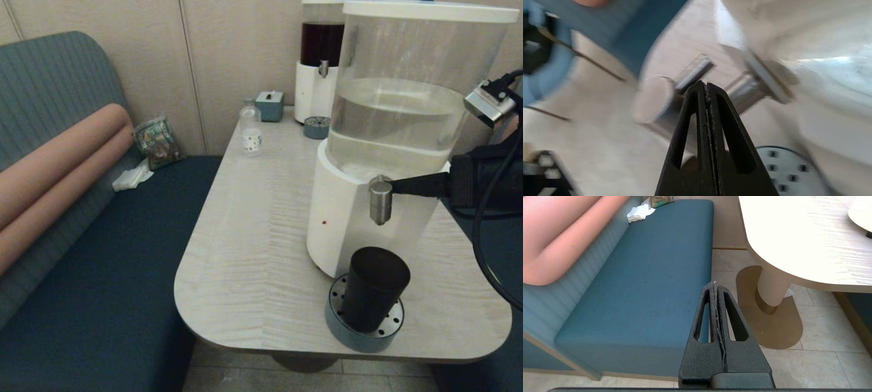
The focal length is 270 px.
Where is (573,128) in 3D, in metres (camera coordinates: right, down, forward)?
(-0.854, 0.209, 1.776)

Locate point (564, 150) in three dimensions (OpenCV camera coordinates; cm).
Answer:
(-91.1, 35.8, 174.5)

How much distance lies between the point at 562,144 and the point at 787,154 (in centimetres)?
182.5

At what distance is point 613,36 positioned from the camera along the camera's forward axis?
1.129 m

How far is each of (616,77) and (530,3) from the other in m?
0.641

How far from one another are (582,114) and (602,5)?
971 millimetres

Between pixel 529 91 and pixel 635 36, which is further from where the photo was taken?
pixel 529 91

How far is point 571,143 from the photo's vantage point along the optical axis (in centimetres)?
173.3

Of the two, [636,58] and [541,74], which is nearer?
[636,58]

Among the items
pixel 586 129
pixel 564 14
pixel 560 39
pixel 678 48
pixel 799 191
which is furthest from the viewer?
pixel 586 129

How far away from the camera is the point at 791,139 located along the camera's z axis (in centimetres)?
34.6

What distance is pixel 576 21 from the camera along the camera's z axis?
3.340 feet

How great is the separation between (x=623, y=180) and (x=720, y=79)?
117.1cm

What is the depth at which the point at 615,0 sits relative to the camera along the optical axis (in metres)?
1.061

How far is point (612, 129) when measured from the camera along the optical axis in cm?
157.9

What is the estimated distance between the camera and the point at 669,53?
0.505m

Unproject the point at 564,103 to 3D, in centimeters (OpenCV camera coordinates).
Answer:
(-100.6, 3.8, 194.0)

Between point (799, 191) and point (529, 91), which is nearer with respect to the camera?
point (799, 191)

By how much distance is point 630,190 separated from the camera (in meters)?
1.356

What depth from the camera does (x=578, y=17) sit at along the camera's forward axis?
1.016m

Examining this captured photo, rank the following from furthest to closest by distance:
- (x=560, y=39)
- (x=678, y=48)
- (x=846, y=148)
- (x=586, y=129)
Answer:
(x=586, y=129), (x=560, y=39), (x=678, y=48), (x=846, y=148)

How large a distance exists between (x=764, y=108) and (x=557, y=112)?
195.1 centimetres

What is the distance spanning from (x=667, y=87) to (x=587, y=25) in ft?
3.478
